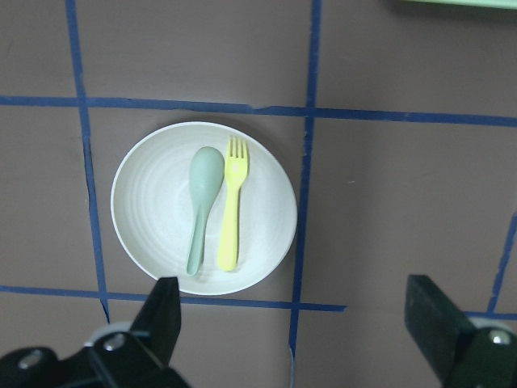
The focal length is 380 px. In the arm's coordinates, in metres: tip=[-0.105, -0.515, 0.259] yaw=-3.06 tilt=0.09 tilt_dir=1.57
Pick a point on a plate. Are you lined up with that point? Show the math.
Plate: pixel (151, 206)
Going straight down, the gripper lands at: (282, 157)
Error right in the image: about -0.150 m
Error up in the image: about -0.054 m
Image right, in the arm's axes = (cos(yaw), sin(yaw)) = (cos(-3.06), sin(-3.06)) = (-0.997, -0.082)
Image up, in the arm's axes = (-sin(yaw), cos(yaw)) = (0.082, -0.997)
Move = error right * image right + error up * image up = -0.150 * (-0.997, -0.082) + (-0.054) * (0.082, -0.997) = (0.145, 0.066) m
New position = tip + move = (-0.105, -0.515) + (0.145, 0.066) = (0.040, -0.449) m
Length of the move = sqrt(0.145^2 + 0.066^2) = 0.159 m
Lined up (within 0.02 m)? 0.159 >= 0.02, so no
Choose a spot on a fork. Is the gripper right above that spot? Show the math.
Fork: pixel (237, 161)
Going straight down, the gripper lands at: (282, 157)
Error right in the image: about -0.048 m
Error up in the image: about -0.001 m
Image right, in the arm's axes = (cos(yaw), sin(yaw)) = (cos(-3.06), sin(-3.06)) = (-0.997, -0.082)
Image up, in the arm's axes = (-sin(yaw), cos(yaw)) = (0.082, -0.997)
Move = error right * image right + error up * image up = -0.048 * (-0.997, -0.082) + (-0.001) * (0.082, -0.997) = (0.048, 0.005) m
New position = tip + move = (-0.105, -0.515) + (0.048, 0.005) = (-0.057, -0.510) m
Length of the move = sqrt(0.048^2 + 0.005^2) = 0.048 m
Lined up (within 0.02 m)? 0.048 >= 0.02, so no
